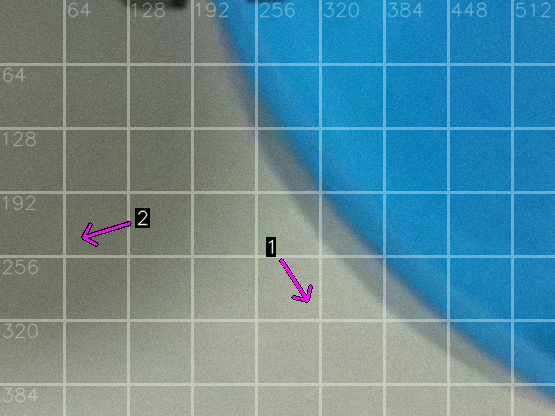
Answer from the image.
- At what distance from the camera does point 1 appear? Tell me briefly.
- I'd estimate 0.258 m.
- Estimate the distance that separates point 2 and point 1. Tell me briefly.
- Just about 0.047 m.
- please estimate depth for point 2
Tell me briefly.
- It's about 0.255 m away.
